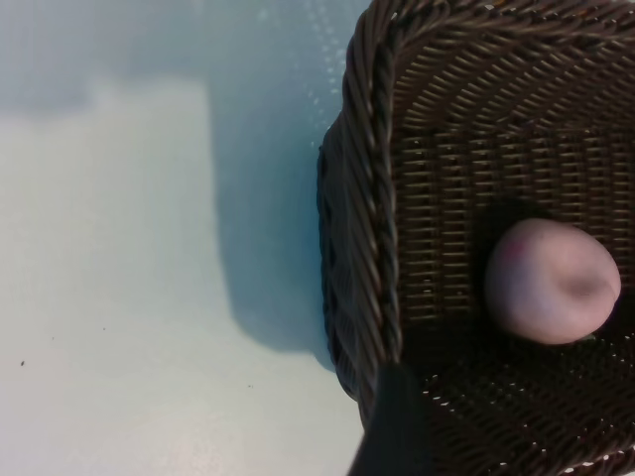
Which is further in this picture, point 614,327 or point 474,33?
point 614,327

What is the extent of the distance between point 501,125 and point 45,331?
227 millimetres

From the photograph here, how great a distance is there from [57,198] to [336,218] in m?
0.108

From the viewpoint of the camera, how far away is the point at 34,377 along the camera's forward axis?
7.76 inches

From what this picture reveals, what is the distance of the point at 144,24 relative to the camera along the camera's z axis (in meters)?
0.202

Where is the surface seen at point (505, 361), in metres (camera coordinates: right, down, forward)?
(0.093, 0.070, 0.265)

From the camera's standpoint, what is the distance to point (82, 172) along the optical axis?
19.7cm

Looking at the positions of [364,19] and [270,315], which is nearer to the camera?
[364,19]

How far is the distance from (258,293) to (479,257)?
0.115 meters

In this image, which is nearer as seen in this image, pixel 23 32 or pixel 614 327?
pixel 23 32

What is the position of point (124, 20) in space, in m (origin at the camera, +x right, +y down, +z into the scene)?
(-0.077, -0.079, 0.199)

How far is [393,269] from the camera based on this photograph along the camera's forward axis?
169mm

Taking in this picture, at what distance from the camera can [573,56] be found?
217 mm

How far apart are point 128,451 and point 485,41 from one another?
8.66 inches

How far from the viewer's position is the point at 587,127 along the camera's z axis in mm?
278

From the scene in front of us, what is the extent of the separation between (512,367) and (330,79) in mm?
168

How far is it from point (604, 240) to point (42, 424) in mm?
285

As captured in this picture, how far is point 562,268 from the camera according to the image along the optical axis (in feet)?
0.789

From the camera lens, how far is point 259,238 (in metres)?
0.231

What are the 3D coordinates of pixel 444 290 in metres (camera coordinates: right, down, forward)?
(0.061, 0.033, 0.260)

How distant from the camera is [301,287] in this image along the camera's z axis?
242mm
